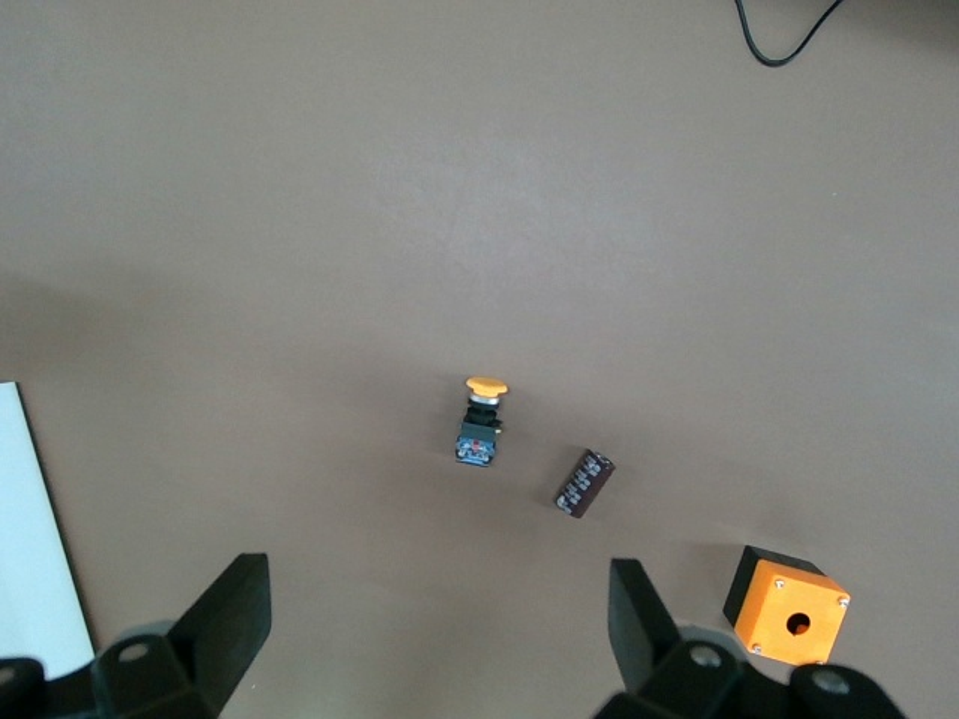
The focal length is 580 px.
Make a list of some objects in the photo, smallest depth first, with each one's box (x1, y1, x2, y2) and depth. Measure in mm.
- yellow push button switch: [724, 547, 850, 665]; 515 mm
- white board: [0, 382, 93, 679]; 547 mm

